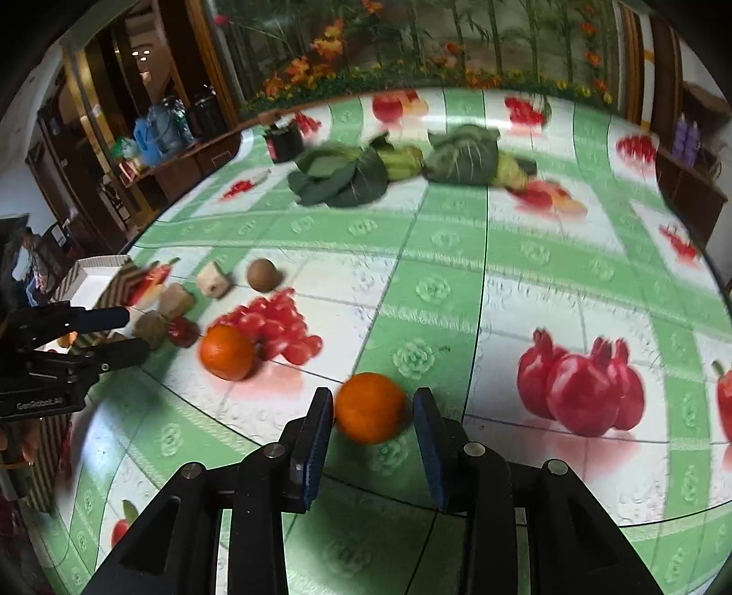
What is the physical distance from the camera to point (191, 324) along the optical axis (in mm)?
177

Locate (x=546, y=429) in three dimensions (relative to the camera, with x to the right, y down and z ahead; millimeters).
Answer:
(85, 49, 109)

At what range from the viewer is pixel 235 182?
0.37 metres

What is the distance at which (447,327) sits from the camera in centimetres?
15.2

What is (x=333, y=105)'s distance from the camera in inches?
14.66

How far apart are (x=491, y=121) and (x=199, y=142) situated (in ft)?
4.78

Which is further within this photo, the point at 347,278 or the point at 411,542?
the point at 347,278

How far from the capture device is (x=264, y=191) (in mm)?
316

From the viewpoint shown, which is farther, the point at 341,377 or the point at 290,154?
the point at 290,154

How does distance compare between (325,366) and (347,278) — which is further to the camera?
(347,278)

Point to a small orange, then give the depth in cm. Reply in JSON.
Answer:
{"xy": [369, 406], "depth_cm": 10.8}

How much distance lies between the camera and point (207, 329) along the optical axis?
0.606 ft

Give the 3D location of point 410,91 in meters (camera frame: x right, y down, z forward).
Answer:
(0.064, -0.355, 0.316)

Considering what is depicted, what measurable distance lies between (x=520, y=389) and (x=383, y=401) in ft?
0.23

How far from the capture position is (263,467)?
68mm

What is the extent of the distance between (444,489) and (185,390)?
0.17 m

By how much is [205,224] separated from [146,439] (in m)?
0.26

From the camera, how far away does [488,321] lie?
0.15m
